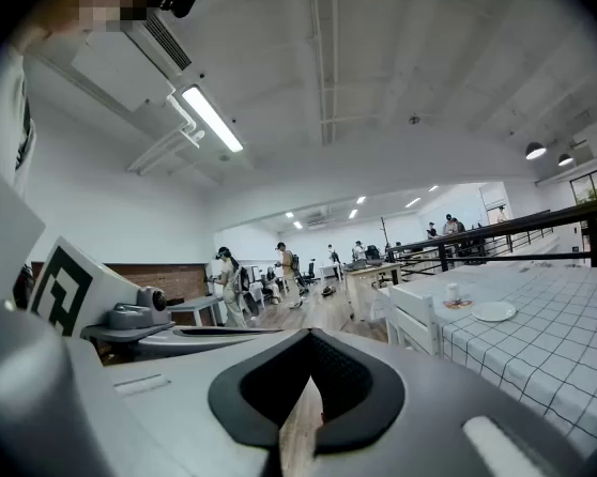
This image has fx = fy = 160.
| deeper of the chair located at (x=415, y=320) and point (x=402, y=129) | Point (x=402, y=129). |
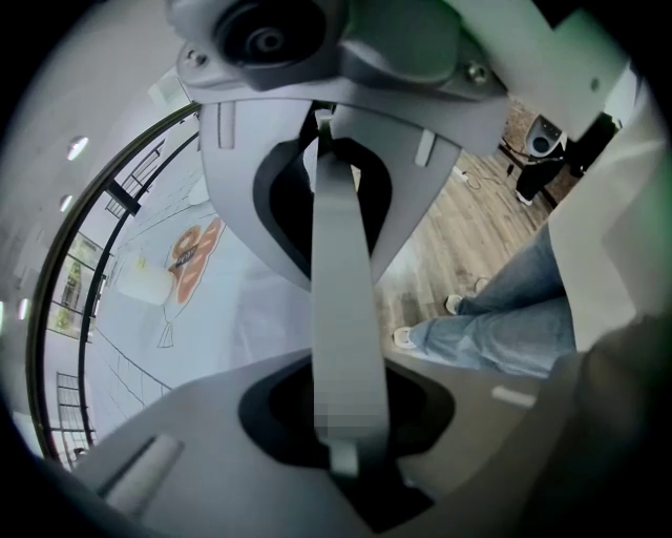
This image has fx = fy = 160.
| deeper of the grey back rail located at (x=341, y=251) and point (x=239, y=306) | Point (x=239, y=306). |
